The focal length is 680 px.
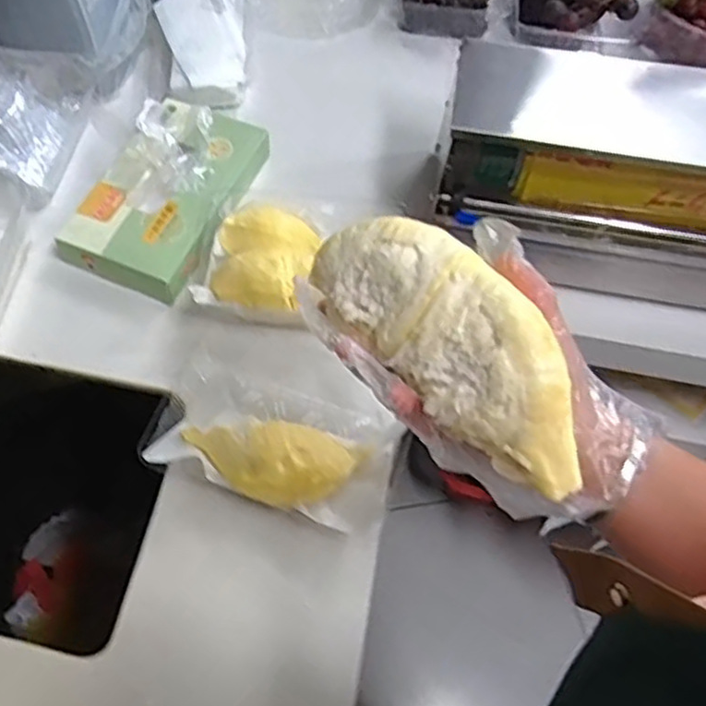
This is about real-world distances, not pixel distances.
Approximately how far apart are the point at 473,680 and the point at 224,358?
3.117 feet

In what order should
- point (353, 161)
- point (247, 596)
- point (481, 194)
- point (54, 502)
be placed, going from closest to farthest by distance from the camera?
point (247, 596), point (481, 194), point (353, 161), point (54, 502)

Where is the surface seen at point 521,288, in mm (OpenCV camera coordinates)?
(89, -35, 381)

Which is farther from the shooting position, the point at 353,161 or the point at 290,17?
the point at 290,17

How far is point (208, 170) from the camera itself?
742 mm

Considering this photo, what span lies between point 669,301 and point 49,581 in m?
1.06

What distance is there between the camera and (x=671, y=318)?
764mm

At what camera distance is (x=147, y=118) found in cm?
72.2

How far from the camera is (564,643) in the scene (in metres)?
1.28

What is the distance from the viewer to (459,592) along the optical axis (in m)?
1.32

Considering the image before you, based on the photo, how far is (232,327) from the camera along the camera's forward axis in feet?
2.23

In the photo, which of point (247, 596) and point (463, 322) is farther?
point (247, 596)

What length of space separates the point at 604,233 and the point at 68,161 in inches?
23.80

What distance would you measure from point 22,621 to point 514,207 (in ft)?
3.28

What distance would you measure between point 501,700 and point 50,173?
3.898 feet

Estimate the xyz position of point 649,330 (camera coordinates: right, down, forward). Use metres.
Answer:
(0.316, -0.025, 0.781)

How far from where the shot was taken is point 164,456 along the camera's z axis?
0.56 meters

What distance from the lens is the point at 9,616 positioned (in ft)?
3.52

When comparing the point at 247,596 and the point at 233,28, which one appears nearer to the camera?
the point at 247,596

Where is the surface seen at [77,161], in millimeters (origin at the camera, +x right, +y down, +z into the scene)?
(-327, -228, 765)

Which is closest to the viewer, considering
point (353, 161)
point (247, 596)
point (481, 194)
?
point (247, 596)

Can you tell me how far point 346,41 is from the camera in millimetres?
951

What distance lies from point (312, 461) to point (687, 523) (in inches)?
10.91
